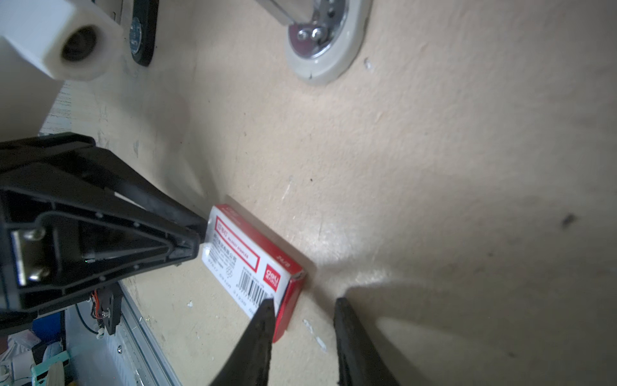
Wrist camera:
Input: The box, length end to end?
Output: It's 2.8 inches long.
